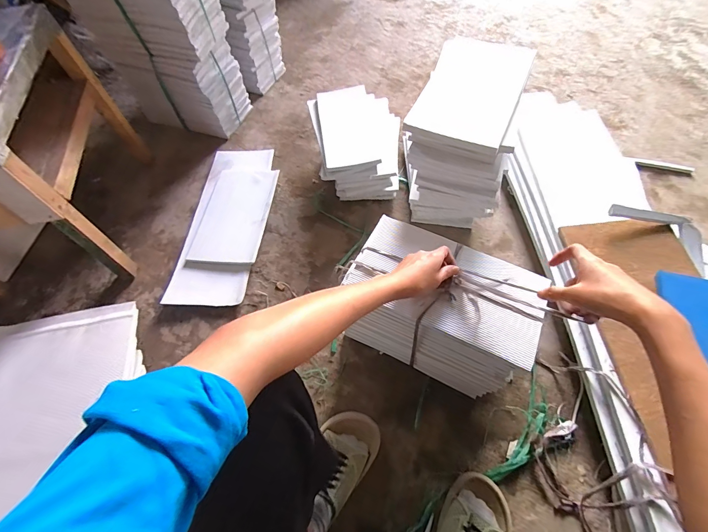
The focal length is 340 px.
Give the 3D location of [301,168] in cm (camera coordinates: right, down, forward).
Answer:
(-14.5, -27.1, 94.2)

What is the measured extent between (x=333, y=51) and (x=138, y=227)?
36.56 inches

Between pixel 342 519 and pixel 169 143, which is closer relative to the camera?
pixel 342 519

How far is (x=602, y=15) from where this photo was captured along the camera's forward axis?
126.0cm

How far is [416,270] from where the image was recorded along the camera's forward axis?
1.404 feet

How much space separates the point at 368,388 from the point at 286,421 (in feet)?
1.218

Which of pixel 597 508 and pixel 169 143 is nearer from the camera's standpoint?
pixel 597 508

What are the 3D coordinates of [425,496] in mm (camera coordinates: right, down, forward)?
(121, 386, 564)

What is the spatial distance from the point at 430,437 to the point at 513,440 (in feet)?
0.486

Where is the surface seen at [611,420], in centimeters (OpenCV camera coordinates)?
(42.8, 25.6, 54.7)

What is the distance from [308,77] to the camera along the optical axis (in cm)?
118.2

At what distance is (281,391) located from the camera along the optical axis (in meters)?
0.322

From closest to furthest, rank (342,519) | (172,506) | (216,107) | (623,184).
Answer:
(172,506)
(342,519)
(623,184)
(216,107)

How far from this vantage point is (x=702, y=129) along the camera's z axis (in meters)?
0.939

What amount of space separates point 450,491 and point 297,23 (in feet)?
5.401

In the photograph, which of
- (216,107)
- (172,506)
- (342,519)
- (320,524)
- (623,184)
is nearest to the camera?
(172,506)

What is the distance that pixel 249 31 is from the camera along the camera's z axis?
3.221 ft

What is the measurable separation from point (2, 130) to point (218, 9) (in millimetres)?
569

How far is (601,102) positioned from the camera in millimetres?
1030

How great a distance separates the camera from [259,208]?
0.841m

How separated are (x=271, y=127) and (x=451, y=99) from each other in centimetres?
65.3

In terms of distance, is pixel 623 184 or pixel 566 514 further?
pixel 623 184

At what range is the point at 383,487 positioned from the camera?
574 millimetres
